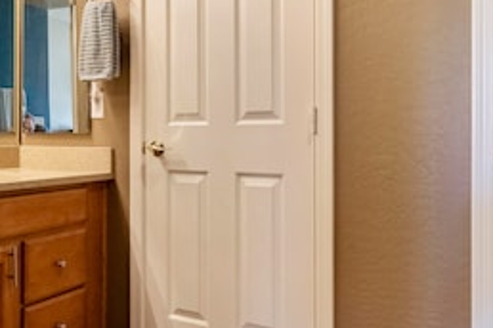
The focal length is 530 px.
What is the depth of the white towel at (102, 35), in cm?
212.7
